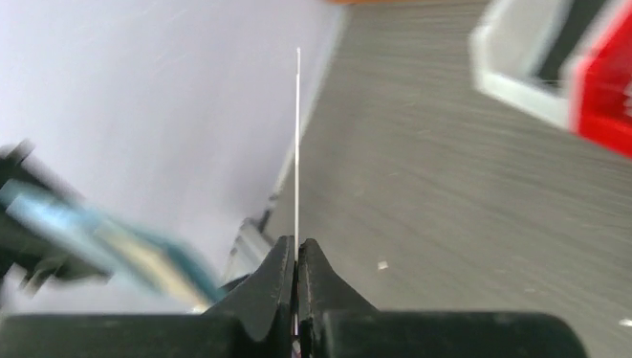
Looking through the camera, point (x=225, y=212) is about 0.880 m away.
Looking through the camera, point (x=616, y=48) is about 0.327 m away.
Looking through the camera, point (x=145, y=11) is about 0.680 m away.
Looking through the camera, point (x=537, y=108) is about 0.400 m away.
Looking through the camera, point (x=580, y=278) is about 0.367 m away.
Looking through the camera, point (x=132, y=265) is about 0.237 m away.
